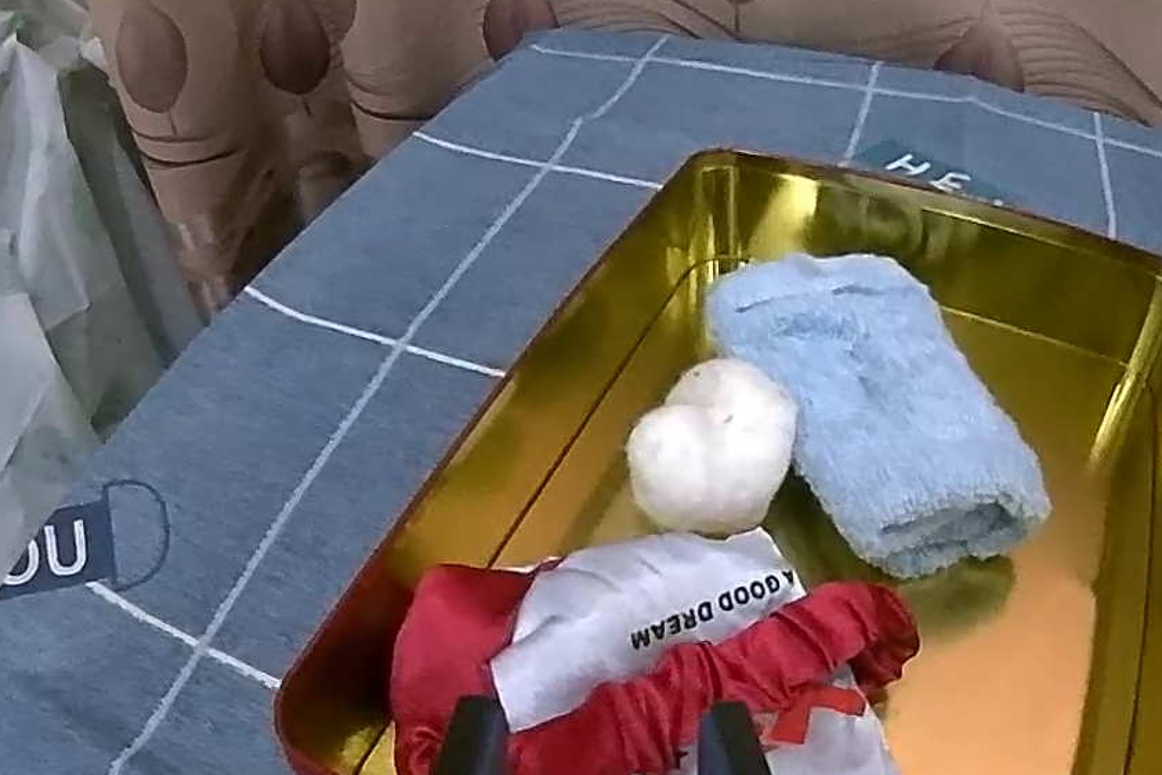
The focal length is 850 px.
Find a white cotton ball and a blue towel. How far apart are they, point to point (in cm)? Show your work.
White cotton ball: at (709, 453), depth ~ 20.9 cm
Blue towel: at (916, 466), depth ~ 19.5 cm
Gap across the image ~ 5.0 cm
Depth gap = 20.9 - 19.5 = 1.4 cm
Total distance = sqrt(gap across the image**2 + depth gap**2) = sqrt(5.0**2 + 1.4**2) = 5.2 cm
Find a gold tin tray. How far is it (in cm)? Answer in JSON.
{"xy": [1054, 696], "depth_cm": 19.0}
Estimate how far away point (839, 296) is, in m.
0.238
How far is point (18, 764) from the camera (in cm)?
19.8
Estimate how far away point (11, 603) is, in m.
0.224
